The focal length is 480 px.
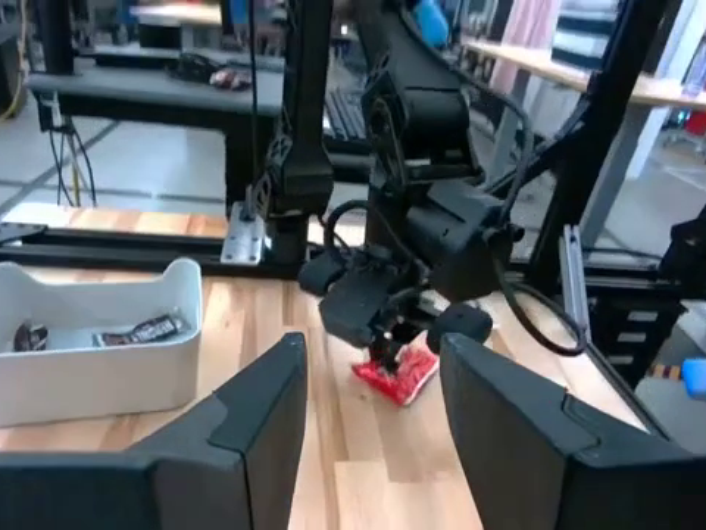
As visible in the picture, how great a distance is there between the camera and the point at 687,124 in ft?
16.470

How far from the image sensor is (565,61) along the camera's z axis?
212.4cm

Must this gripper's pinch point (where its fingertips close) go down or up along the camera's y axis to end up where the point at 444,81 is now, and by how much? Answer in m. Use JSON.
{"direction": "up", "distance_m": 0.159}

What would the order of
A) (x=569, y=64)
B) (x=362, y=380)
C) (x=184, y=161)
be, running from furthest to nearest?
(x=184, y=161)
(x=569, y=64)
(x=362, y=380)

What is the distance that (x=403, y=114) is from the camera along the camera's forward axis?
34.3cm

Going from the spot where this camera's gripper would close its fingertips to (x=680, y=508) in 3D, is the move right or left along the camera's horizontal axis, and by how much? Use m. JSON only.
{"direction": "right", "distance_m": 0.024}

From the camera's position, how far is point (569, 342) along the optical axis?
594mm

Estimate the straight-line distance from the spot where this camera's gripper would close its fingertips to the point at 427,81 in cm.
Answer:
29.6

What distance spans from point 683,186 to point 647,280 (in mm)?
4009

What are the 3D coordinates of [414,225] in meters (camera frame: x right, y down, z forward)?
(0.044, -0.029, 0.356)

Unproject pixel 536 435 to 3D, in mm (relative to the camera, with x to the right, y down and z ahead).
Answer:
(25, 23, 66)

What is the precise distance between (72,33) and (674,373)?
220.3 centimetres

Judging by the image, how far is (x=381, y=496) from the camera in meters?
0.371

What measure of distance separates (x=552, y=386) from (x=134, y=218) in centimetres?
72.6

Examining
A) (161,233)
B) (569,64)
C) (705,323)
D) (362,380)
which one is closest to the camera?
(362,380)

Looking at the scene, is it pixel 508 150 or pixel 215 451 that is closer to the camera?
pixel 215 451

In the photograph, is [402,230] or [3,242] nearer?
[402,230]

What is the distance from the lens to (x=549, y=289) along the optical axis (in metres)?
0.674

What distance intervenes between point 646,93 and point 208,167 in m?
2.503

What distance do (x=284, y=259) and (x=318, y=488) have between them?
31.7 cm

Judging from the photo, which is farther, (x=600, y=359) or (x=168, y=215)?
(x=168, y=215)

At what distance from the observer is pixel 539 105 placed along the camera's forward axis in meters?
3.481

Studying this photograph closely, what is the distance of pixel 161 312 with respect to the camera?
495mm

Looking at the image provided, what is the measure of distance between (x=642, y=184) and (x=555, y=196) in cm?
382.3

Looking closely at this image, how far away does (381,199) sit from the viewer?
384 millimetres

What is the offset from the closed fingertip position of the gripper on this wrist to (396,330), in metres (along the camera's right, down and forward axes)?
(0.033, 0.039, 0.324)

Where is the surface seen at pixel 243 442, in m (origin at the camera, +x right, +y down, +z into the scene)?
(-0.014, 0.022, 0.060)
